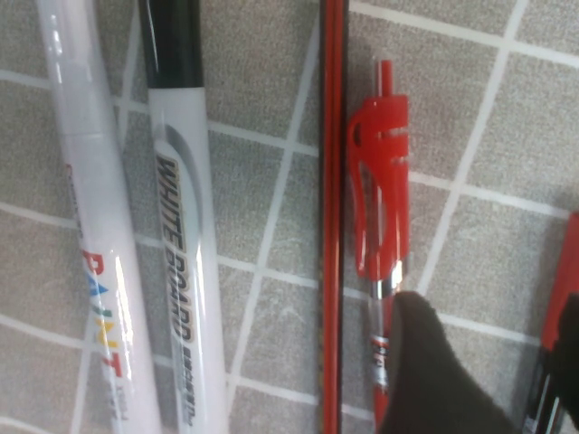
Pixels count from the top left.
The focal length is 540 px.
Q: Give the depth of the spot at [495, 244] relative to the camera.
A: Approx. 15.9 cm.
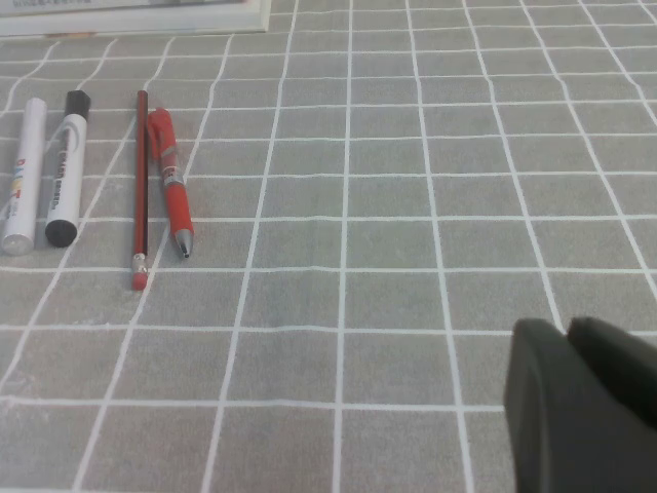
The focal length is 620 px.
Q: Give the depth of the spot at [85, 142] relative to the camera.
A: Approx. 40.2 cm.
